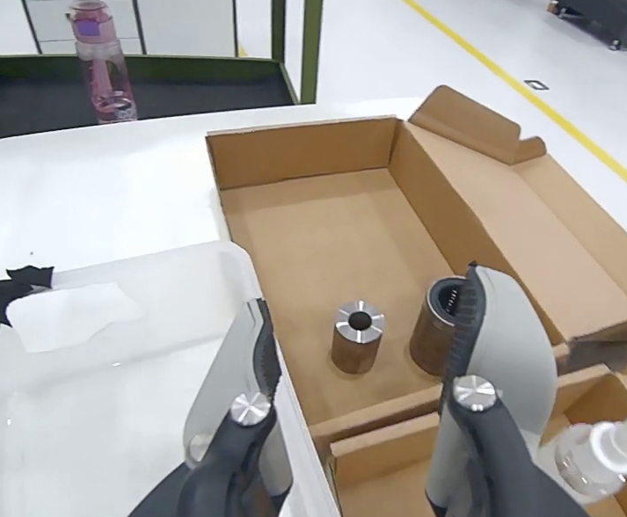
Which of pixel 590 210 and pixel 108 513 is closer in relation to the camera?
pixel 108 513

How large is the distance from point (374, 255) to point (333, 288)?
2.42 inches

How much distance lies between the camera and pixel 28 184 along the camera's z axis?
0.498 metres

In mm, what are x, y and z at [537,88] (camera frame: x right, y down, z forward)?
(1239, -966, 2250)

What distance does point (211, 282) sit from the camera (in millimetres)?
324

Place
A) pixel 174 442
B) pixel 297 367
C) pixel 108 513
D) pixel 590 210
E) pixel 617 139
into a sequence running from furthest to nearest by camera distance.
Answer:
1. pixel 617 139
2. pixel 590 210
3. pixel 297 367
4. pixel 174 442
5. pixel 108 513

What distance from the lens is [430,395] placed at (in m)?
0.259

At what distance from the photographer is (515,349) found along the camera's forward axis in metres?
0.094

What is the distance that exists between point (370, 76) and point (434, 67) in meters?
0.420

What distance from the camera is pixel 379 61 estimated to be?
7.548 ft

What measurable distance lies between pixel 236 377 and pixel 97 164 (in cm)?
49.5

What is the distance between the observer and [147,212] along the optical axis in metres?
0.474

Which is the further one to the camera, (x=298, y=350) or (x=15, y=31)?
(x=15, y=31)

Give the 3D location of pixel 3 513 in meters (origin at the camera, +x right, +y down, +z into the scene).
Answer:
(-0.201, 0.164, 0.276)

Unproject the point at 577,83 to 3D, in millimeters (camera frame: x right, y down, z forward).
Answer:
(1580, -1083, 2389)

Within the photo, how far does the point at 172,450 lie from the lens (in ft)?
1.000

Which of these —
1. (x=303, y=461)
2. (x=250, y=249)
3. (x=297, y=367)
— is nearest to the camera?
(x=303, y=461)

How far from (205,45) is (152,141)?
1.640m

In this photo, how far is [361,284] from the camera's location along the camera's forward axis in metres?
0.407

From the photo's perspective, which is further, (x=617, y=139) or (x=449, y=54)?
(x=449, y=54)

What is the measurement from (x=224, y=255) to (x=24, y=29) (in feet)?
8.471

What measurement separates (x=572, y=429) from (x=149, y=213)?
1.424 ft

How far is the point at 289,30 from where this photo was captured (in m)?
2.509
